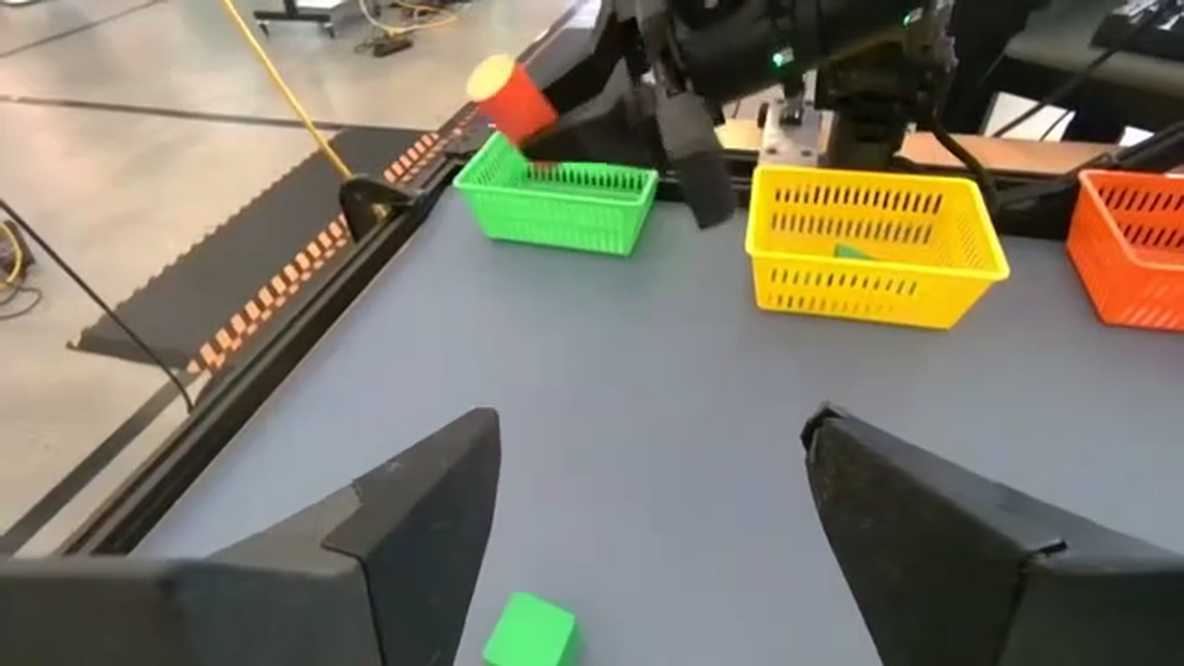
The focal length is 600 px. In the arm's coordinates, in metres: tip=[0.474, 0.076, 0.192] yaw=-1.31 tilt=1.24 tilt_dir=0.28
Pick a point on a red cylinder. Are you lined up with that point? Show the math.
Red cylinder: pixel (507, 98)
Spot straight below the gripper: below the image
Offset right in the image ≈ -0.056 m
Offset up in the image ≈ 0.232 m
Image right, in the arm's axes = (cos(yaw), sin(yaw)) = (cos(-1.31), sin(-1.31)) = (0.258, -0.966)
Image up, in the arm's axes = (-sin(yaw), cos(yaw)) = (0.966, 0.258)
Move = offset right × image right + offset up × image up = -0.056 × (0.258, -0.966) + 0.232 × (0.966, 0.258) = (0.210, 0.114) m
Goal = tip + move = (0.474, 0.076) + (0.210, 0.114) = (0.684, 0.190) m
Length of the move = √(0.210² + 0.114²) = 0.239 m
Lined up (within 0.02 m)? 0.239 ≥ 0.02, so no
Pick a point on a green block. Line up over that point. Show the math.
Green block: pixel (531, 616)
Spot straight below the gripper: below the image
Offset right in the image ≈ -0.046 m
Offset up in the image ≈ 0.044 m
Image right, in the arm's axes = (cos(yaw), sin(yaw)) = (cos(-1.31), sin(-1.31)) = (0.258, -0.966)
Image up, in the arm's axes = (-sin(yaw), cos(yaw)) = (0.966, 0.258)
Move = offset right × image right + offset up × image up = -0.046 × (0.258, -0.966) + 0.044 × (0.966, 0.258) = (0.031, 0.056) m
Goal = tip + move = (0.474, 0.076) + (0.031, 0.056) = (0.505, 0.132) m
Length of the move = √(0.031² + 0.056²) = 0.064 m
Already lined up (within 0.02 m)? 0.064 ≥ 0.02, so no
